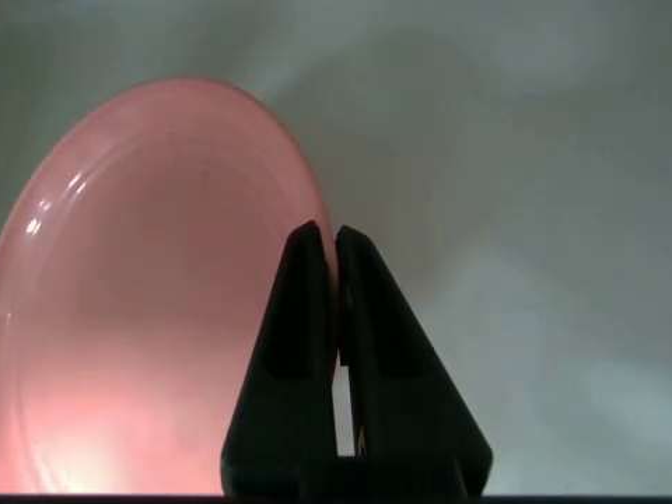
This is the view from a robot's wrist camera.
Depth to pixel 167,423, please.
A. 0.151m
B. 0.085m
A.
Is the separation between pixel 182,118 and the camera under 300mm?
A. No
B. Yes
B.
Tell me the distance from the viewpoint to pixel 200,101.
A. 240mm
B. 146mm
B.
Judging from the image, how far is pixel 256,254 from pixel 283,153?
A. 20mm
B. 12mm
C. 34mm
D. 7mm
C.
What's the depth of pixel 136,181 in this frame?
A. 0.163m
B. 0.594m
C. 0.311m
A.
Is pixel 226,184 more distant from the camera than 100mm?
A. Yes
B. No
A.
